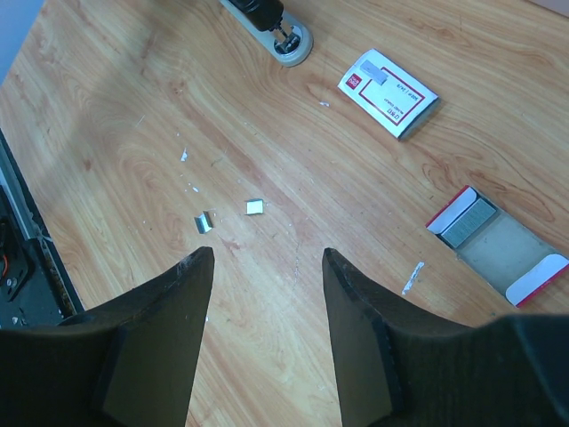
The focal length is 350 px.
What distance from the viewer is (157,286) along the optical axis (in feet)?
0.326

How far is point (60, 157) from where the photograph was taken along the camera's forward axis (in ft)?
1.604

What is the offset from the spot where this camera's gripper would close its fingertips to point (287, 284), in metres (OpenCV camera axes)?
(0.011, 0.040, 0.135)

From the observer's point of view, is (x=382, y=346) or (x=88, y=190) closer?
(x=382, y=346)

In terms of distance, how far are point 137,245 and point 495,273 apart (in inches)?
13.29

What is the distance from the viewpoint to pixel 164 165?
1.240 feet

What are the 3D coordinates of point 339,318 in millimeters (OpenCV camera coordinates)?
(18, 34, 109)

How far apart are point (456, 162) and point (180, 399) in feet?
0.719

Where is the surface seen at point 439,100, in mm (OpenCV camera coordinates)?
(111, -78, 242)

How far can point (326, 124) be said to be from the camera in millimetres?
288

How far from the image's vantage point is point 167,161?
37.7cm

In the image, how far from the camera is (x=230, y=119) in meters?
0.341

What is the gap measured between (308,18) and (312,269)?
0.736ft

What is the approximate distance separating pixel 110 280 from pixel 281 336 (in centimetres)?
22.8

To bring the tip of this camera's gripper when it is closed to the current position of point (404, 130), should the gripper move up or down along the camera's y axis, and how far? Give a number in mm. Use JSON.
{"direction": "up", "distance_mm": 77}

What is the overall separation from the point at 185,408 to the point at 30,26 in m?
0.771

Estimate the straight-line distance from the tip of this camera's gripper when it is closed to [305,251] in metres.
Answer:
0.135

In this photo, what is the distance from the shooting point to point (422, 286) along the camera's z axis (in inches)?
9.22

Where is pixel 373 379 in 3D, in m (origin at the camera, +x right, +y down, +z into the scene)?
(0.019, 0.034, 0.070)

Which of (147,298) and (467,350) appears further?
(147,298)

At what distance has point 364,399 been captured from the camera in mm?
79

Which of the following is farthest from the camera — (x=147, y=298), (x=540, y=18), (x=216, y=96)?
(x=216, y=96)

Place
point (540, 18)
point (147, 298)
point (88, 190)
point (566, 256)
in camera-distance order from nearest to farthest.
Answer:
point (147, 298) < point (566, 256) < point (540, 18) < point (88, 190)

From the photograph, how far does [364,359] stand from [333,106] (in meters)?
0.242

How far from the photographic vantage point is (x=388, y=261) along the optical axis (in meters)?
0.247

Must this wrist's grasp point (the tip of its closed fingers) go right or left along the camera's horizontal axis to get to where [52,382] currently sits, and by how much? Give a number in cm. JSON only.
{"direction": "left", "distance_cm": 2.8}

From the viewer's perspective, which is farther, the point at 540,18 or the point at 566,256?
the point at 540,18
